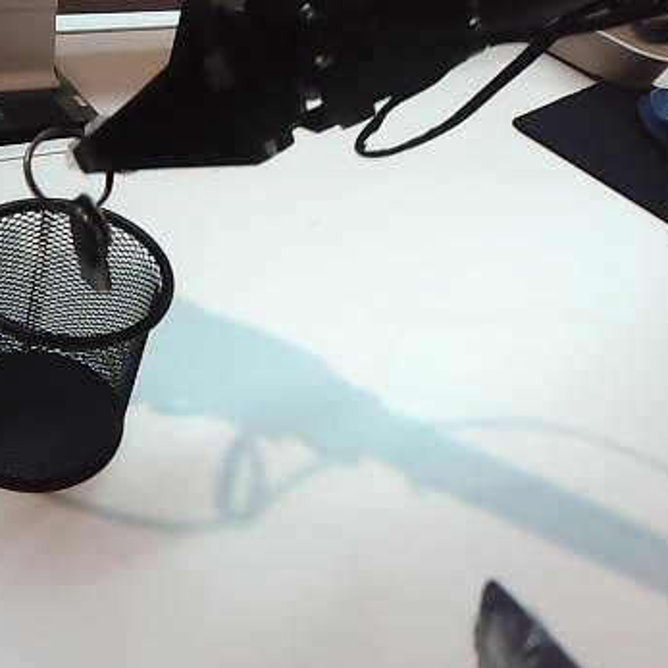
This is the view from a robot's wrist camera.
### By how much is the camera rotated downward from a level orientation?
39°

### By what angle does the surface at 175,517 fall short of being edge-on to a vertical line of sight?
90°

